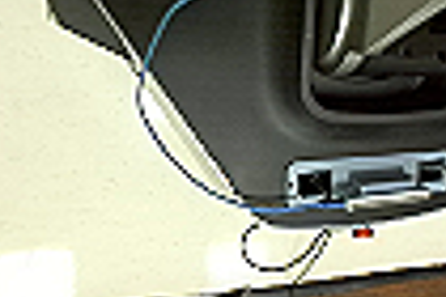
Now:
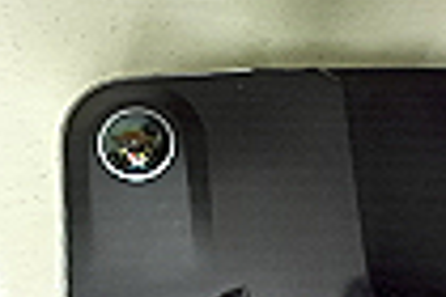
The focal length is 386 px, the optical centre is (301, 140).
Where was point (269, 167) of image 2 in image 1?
out of view
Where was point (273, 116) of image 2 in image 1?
out of view
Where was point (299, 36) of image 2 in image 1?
out of view
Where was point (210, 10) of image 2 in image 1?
out of view
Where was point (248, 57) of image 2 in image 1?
out of view
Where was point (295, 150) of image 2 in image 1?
out of view
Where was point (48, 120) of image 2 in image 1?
out of view
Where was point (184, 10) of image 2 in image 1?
out of view
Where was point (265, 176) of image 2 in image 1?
out of view
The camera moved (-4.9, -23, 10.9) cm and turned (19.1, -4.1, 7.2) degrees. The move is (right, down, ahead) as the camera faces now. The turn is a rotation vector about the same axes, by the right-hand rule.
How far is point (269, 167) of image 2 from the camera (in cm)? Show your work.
In image 1: out of view, so can't triangulate
Depth: about 31.5 cm
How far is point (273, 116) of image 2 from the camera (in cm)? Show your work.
In image 1: out of view, so can't triangulate
Depth: about 32.1 cm
